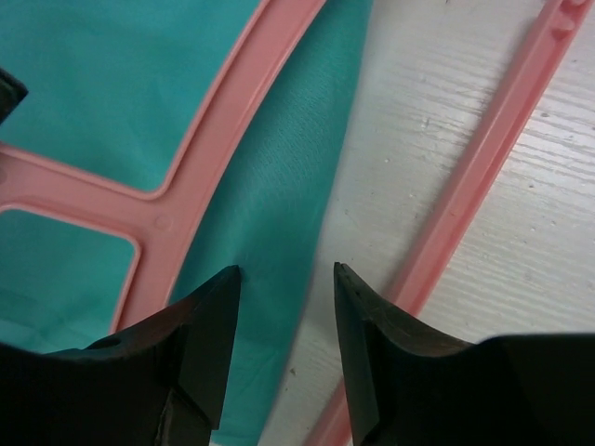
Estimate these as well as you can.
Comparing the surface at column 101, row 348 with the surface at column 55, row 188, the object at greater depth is the surface at column 55, row 188.
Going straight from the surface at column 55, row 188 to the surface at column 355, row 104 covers 126 mm.
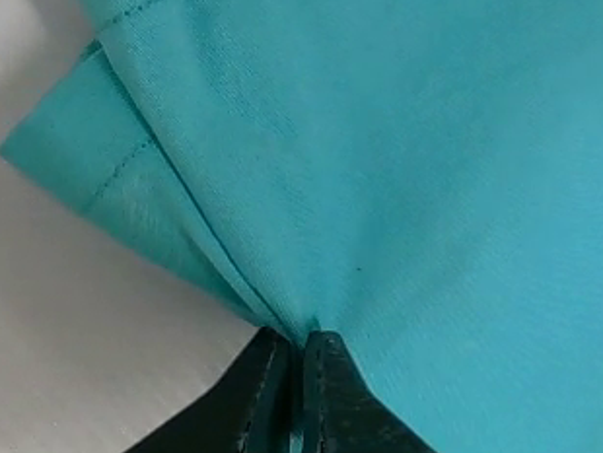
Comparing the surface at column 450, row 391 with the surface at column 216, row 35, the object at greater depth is the surface at column 450, row 391.
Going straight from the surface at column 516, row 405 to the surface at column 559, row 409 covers 12 mm.
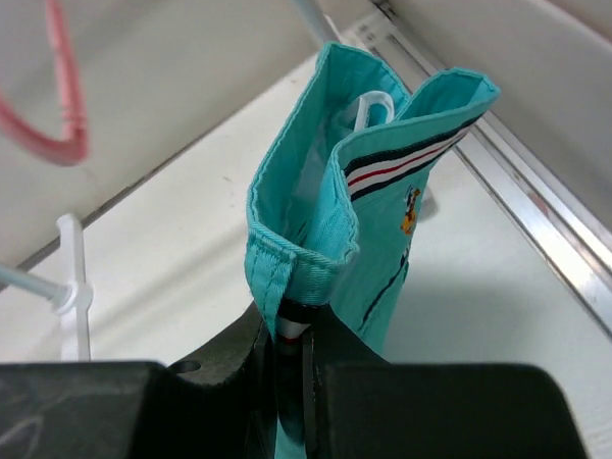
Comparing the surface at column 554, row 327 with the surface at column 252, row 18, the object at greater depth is the surface at column 252, row 18.
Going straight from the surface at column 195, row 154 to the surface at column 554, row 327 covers 545 mm.
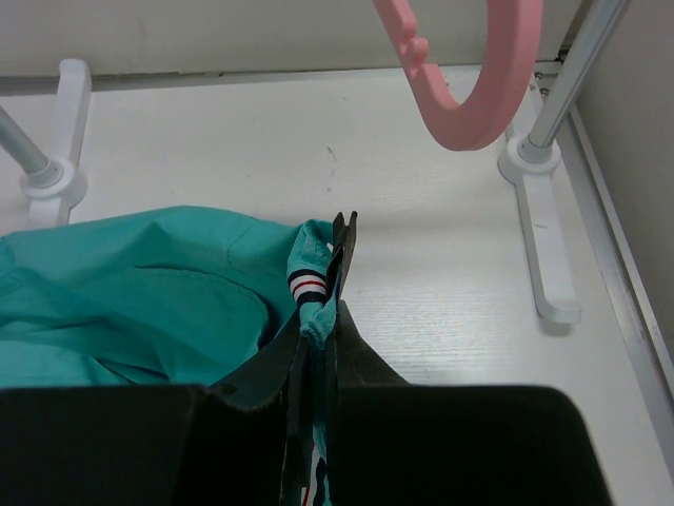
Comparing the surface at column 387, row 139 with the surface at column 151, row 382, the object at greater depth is the surface at column 387, row 139.
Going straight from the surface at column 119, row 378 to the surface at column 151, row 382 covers 25 mm.
